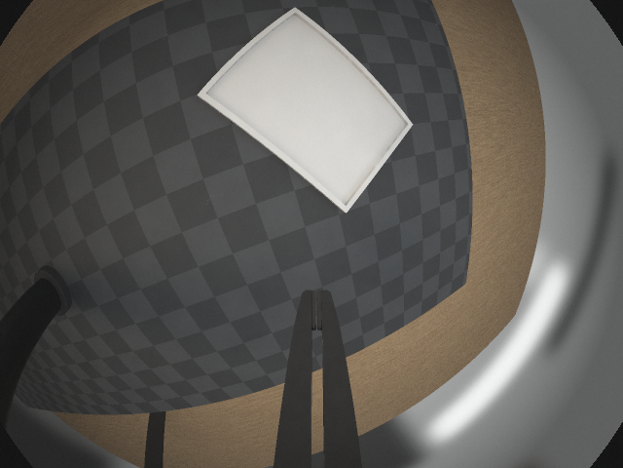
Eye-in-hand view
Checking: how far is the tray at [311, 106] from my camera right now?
25.8 centimeters

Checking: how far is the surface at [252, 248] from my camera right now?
29.7 centimeters

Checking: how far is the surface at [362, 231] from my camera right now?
34.3 centimeters

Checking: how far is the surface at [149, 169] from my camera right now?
22.1 centimeters

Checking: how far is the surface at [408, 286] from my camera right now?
42.1 centimeters

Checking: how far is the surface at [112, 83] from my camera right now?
16.2 centimeters

